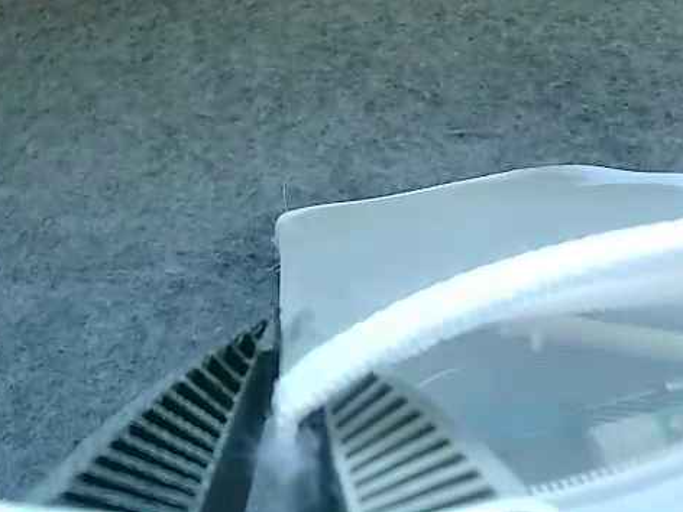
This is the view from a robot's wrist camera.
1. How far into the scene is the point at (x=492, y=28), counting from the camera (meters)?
Estimated at 0.324 meters.
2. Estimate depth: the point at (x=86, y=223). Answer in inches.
Roughly 11.0 inches from the viewpoint.
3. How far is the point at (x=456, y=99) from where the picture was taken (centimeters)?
I'd say 30.4 centimeters.
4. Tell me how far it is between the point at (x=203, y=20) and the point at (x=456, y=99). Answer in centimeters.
That's roughly 14.2 centimeters.
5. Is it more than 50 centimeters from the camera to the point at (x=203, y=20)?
no
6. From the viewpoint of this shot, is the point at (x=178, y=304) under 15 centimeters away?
no
